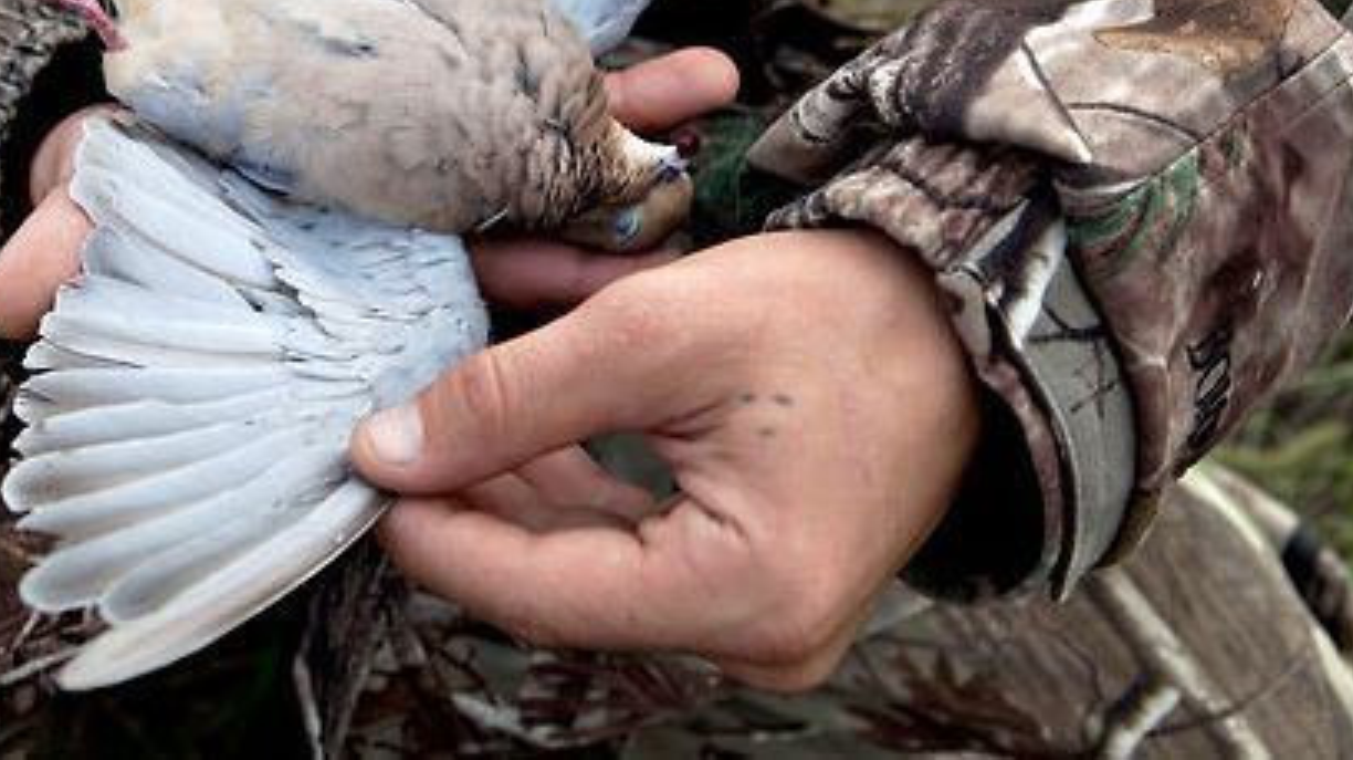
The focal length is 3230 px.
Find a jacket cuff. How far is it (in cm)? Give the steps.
Location: (1013, 353)
Endpoints: (923, 141), (1079, 575)
Span in pixels = √((1079 − 923)² + (575 − 141)²) = 461 px
Real span ≈ 10.6 cm
Depth = focal length × real span ÷ span in pixels = 3230 × 10.6 ÷ 461 = 74.3 cm
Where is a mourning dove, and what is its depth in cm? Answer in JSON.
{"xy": [329, 144], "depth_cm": 85.2}
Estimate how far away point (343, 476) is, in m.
0.77
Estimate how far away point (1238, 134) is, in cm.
75.9
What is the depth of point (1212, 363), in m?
0.77
